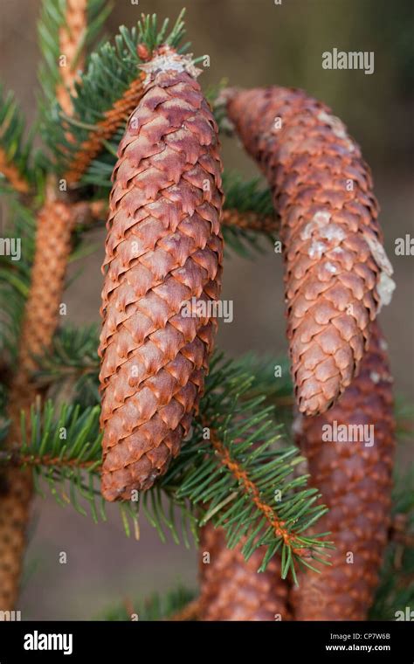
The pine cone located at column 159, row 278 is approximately 3.0 cm in width.
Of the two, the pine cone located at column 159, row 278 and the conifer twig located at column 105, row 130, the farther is the conifer twig.
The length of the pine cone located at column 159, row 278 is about 11.9 cm.
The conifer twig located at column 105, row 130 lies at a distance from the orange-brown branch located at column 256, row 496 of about 12.8 cm.
